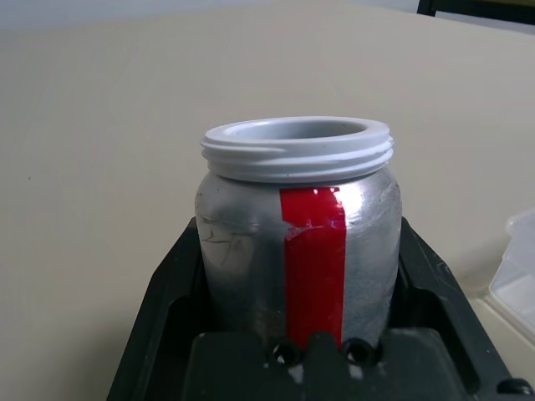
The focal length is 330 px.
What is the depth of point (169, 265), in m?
0.087
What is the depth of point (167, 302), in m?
0.076
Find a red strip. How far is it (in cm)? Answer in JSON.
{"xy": [314, 241], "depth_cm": 6.9}
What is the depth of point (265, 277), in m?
0.072
